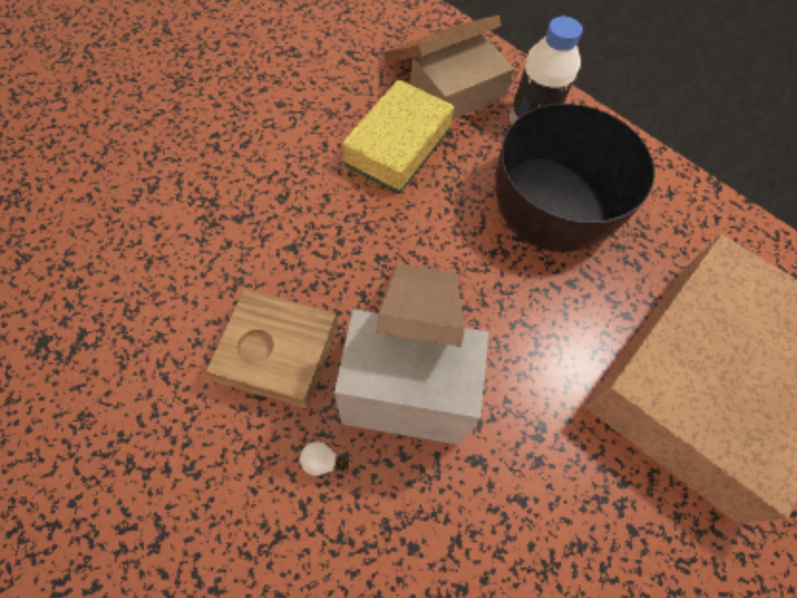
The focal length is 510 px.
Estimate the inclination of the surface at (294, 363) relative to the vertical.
Around 90 degrees

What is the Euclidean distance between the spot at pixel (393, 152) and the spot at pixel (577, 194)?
Around 19 cm

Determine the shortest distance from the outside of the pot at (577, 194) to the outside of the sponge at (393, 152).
Around 7 cm

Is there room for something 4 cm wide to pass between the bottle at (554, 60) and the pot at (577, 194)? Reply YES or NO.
NO

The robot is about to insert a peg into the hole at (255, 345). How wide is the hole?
Around 3 cm

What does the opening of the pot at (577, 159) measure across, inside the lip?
Around 14 cm

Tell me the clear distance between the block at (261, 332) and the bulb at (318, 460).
Around 3 cm

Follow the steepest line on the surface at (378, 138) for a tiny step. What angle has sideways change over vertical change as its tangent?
Around 90 degrees

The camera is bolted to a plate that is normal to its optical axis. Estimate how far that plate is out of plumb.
Around 63 degrees

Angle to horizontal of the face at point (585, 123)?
Around 86 degrees

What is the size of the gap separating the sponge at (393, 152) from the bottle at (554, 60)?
Around 7 cm

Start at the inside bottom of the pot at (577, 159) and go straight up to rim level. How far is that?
Around 6 cm

